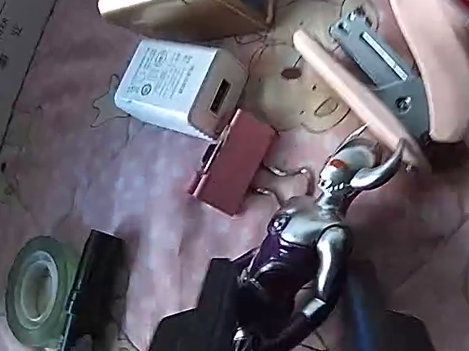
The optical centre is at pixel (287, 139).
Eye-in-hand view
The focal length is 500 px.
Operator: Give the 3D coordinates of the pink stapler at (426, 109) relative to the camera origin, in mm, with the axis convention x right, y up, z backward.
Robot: (36, 9, -127)
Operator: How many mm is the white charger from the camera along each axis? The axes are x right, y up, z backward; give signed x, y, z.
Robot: (-39, 20, -172)
